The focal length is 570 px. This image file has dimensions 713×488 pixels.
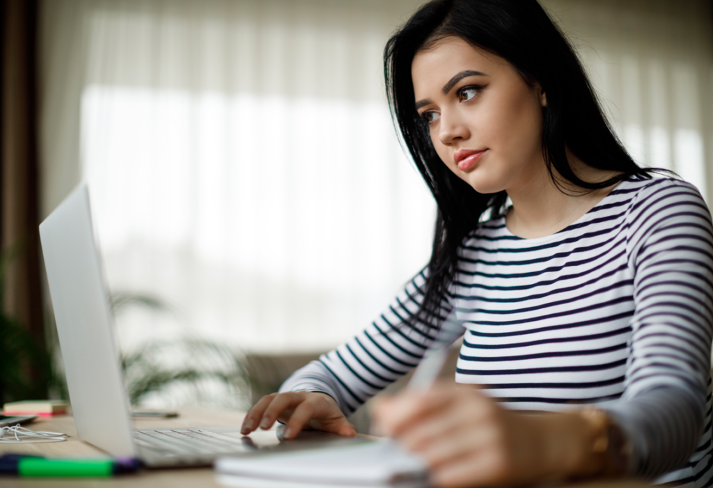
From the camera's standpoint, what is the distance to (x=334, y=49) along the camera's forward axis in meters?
3.05

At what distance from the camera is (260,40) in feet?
9.53

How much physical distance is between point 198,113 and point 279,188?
0.53m

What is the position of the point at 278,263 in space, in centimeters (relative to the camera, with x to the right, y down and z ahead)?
(-39, 10, 284)

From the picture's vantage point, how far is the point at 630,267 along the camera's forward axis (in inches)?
32.0

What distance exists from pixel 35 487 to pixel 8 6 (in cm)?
263

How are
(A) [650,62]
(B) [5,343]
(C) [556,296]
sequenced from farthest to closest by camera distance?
(A) [650,62] > (B) [5,343] > (C) [556,296]

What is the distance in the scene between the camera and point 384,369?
3.55 feet

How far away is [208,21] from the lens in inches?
111

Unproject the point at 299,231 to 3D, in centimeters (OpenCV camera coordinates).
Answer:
(-29, -6, 287)

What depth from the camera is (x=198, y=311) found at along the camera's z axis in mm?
2693

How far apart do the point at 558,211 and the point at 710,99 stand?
3471 millimetres

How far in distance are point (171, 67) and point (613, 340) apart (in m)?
2.51

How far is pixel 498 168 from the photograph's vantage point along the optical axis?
3.08 ft

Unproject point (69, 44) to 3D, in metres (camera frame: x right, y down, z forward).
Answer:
(-1.30, -0.91, 2.59)

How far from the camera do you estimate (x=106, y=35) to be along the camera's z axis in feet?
8.71

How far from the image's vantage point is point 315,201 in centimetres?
292

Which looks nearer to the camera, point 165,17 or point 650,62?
point 165,17

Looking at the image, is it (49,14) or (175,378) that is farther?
(49,14)

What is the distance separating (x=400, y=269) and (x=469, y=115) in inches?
84.9

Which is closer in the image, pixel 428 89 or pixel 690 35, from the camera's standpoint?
pixel 428 89

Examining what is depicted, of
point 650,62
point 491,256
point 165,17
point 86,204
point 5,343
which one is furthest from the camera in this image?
point 650,62

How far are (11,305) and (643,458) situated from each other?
2.47 m
